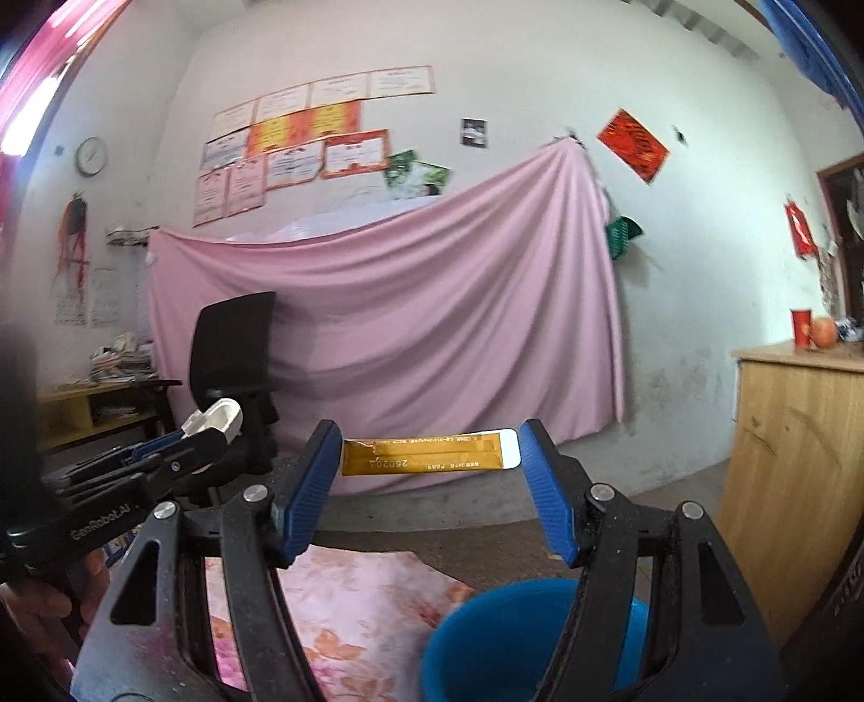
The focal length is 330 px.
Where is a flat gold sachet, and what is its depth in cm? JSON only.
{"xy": [430, 457], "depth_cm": 11.2}
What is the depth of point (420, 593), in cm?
34.4
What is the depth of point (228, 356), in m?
1.004
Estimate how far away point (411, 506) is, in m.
1.180
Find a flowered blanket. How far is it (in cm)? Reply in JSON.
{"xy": [346, 589], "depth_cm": 32.2}
